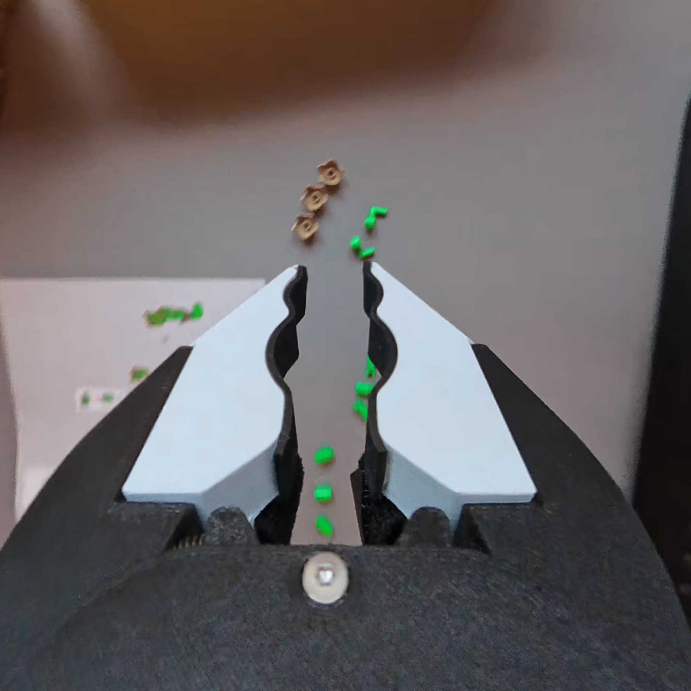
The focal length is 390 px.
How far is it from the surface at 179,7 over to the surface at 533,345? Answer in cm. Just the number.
28.4
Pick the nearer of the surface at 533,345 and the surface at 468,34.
surface at 468,34
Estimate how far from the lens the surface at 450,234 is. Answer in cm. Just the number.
22.9
